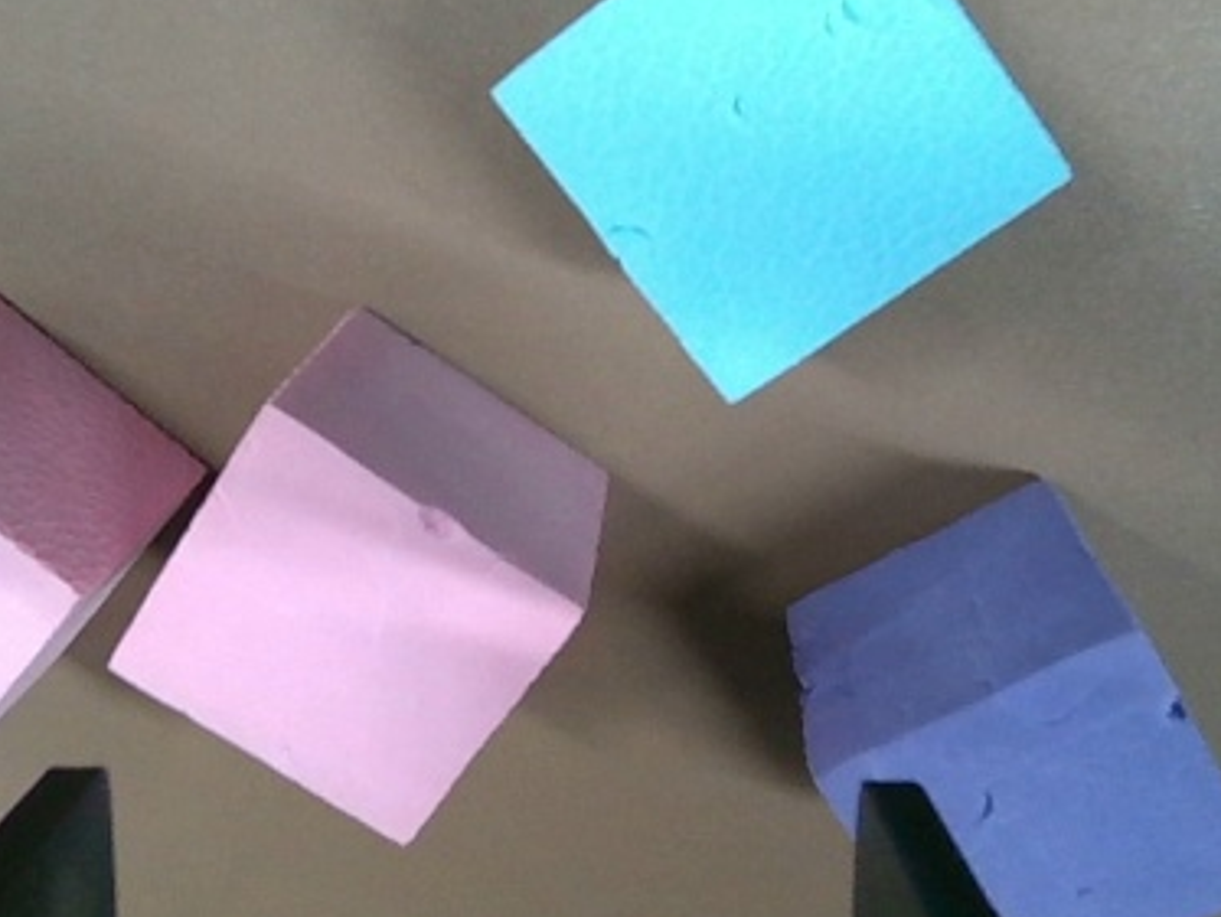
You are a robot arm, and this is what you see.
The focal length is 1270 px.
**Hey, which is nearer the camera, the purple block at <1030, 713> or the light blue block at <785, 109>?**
the light blue block

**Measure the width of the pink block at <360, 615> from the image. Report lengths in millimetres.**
61 mm

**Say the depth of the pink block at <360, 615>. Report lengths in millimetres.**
210 mm

